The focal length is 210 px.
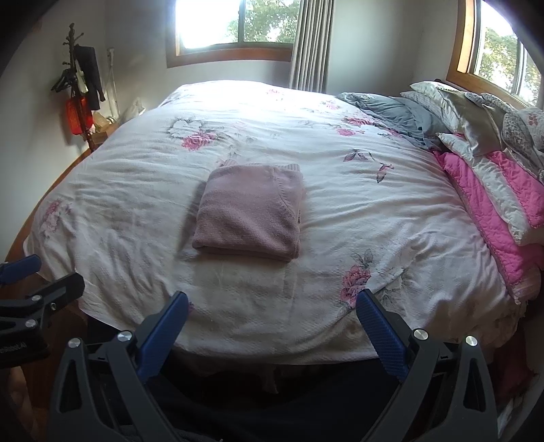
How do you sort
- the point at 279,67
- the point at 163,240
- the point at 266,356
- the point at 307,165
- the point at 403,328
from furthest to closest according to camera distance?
1. the point at 279,67
2. the point at 307,165
3. the point at 163,240
4. the point at 266,356
5. the point at 403,328

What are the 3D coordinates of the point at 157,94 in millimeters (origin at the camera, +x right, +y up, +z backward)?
(-1367, 1644, -1811)

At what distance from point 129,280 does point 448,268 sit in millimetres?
733

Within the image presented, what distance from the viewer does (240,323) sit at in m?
0.361

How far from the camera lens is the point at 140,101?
1.794 m

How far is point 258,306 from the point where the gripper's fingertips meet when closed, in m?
0.262

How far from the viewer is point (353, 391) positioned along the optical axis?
27.5 centimetres

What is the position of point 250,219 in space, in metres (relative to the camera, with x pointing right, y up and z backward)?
(-0.042, 0.025, -0.405)

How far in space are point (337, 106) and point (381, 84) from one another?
3.635ft

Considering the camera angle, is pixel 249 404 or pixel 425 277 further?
pixel 249 404

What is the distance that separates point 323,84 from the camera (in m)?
1.590

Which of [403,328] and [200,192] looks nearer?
[403,328]

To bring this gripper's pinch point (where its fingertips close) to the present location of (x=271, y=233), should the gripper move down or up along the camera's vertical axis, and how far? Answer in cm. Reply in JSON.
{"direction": "up", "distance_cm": 3.5}

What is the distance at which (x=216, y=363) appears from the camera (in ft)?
1.803

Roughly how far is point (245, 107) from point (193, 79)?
156.6cm

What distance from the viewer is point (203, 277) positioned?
0.386 metres

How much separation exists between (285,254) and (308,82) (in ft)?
6.310

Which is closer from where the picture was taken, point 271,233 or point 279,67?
point 271,233

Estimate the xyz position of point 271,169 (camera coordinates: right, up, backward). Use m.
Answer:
(-0.001, 0.156, -0.498)

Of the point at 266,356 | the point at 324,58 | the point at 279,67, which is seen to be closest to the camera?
the point at 266,356

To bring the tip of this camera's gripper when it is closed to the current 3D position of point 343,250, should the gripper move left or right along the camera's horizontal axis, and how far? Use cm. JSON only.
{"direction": "right", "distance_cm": 14.6}

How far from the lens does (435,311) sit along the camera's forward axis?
0.333 m

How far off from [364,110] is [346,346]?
4.271 ft

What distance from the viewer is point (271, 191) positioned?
45.1 cm

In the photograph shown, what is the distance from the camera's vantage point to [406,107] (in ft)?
3.008

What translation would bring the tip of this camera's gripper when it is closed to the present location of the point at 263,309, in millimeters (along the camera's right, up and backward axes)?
(-17, -104, -239)

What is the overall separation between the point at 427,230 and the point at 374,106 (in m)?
0.993
